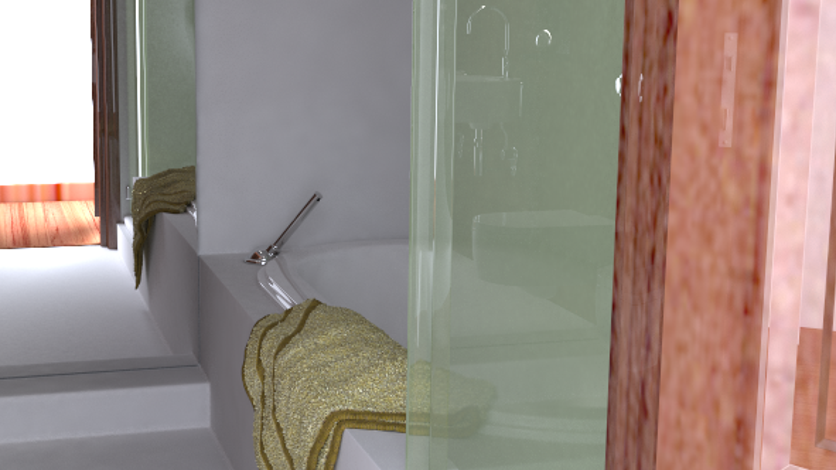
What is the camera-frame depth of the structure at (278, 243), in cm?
348.0
